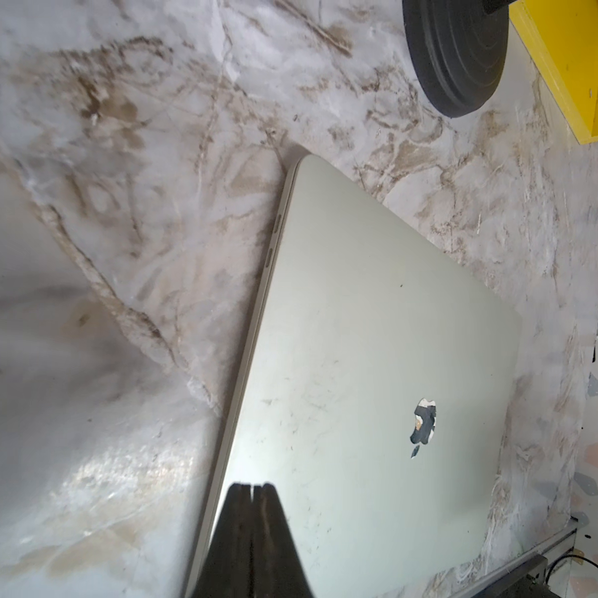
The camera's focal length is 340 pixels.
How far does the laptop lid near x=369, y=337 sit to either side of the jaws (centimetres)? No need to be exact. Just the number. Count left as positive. -6
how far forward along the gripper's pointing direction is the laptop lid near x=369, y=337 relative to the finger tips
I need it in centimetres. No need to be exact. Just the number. 10
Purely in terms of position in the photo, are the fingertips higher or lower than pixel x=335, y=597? higher
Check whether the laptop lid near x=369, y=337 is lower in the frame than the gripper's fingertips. no
